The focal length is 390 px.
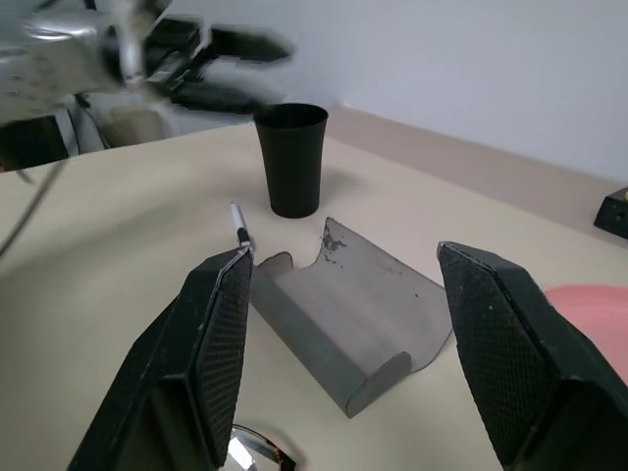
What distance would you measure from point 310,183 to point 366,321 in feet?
0.611

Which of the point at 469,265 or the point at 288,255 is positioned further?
the point at 288,255

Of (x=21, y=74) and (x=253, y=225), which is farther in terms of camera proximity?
(x=253, y=225)

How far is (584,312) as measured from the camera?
301 millimetres

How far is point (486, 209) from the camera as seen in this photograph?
0.463 meters

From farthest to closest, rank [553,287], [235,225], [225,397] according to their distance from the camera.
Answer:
[235,225] > [553,287] > [225,397]

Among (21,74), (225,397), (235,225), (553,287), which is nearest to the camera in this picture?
(225,397)

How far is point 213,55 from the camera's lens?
0.303m

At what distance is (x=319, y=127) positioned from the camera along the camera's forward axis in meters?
0.395

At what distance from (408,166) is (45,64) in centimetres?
45.6

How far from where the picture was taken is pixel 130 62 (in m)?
0.272

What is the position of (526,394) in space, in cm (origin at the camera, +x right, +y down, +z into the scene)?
(3.6, 2.7, 6.3)

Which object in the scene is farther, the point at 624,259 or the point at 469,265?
the point at 624,259

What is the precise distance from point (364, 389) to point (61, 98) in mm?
289

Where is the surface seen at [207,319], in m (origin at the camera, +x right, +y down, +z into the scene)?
(-0.017, 0.015, 0.067)

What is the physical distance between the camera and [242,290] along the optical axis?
0.086 m

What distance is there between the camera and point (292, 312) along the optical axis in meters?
0.284

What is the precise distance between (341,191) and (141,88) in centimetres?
28.5

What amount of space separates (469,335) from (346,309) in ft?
0.778

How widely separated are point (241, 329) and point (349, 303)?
0.810 feet

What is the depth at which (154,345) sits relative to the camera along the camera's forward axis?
0.207ft

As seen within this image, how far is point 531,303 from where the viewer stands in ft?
0.220

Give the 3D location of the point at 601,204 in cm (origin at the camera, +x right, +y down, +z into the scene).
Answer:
(33.3, -3.2, 43.4)
